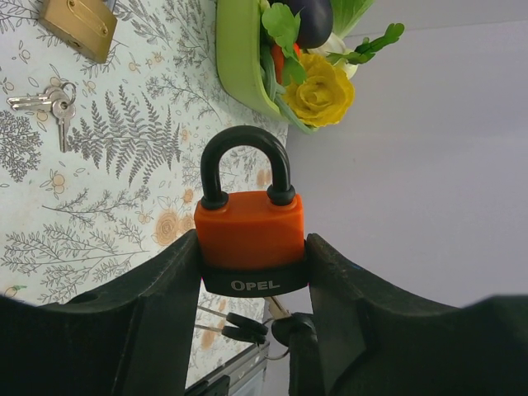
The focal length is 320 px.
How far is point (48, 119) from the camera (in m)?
0.26
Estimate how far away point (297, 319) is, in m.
0.16
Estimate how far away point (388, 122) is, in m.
0.70
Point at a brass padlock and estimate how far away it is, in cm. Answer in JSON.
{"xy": [85, 24], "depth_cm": 26.2}
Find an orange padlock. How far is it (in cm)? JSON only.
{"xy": [250, 233], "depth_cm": 12.3}
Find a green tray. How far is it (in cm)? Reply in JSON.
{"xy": [237, 16], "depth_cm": 41.7}
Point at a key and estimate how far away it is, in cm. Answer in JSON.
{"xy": [63, 110], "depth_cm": 26.4}
